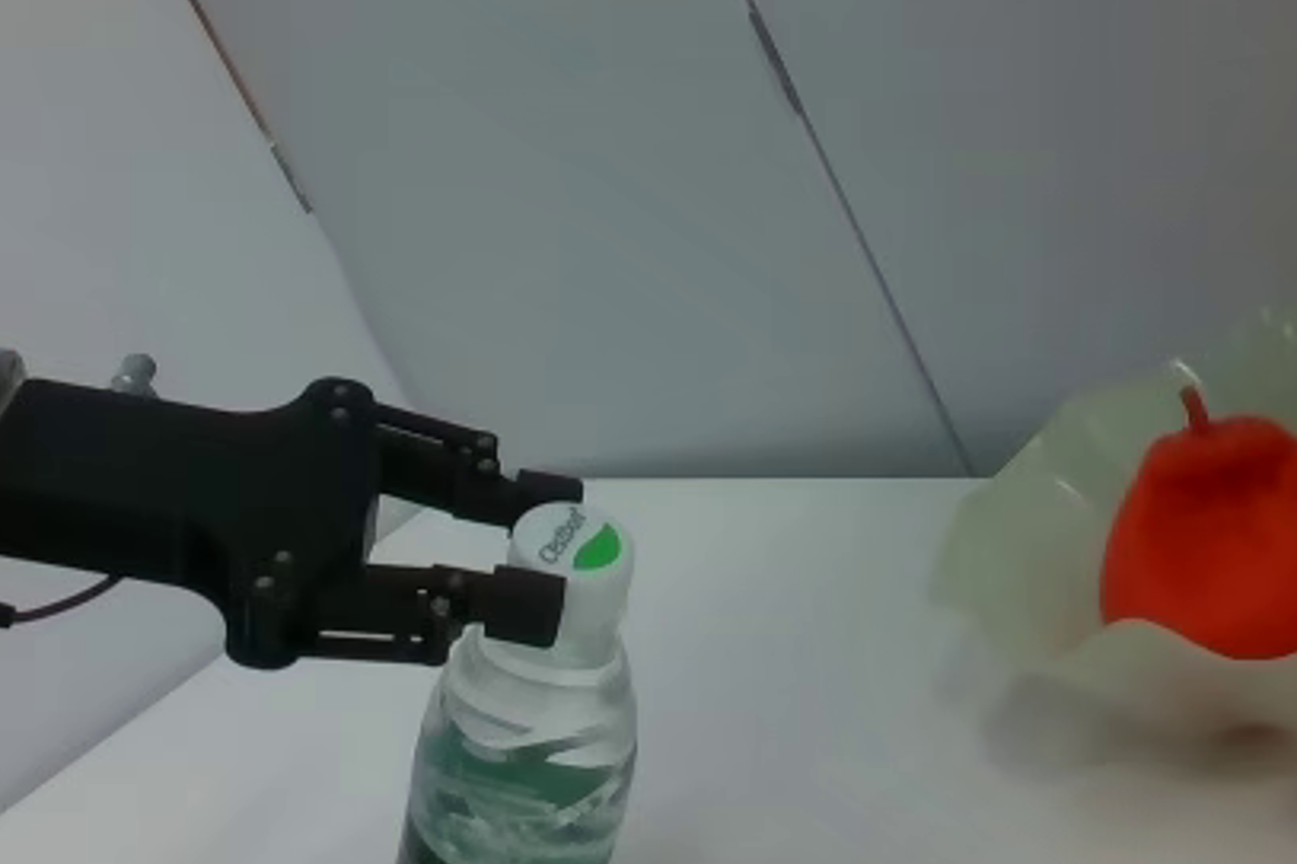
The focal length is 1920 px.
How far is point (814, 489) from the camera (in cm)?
87.4
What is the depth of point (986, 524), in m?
0.636
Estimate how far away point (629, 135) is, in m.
0.882
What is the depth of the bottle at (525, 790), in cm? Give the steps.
Physical size ≈ 5.5 cm
Opposite edges: (416, 765), (621, 812)
Size in the image = √((621 − 416)² + (812 − 765)²) = 210 px
Distance from the camera = focal length × physical size ÷ size in the image = 1920 × 5.5 ÷ 210 = 50.3 cm
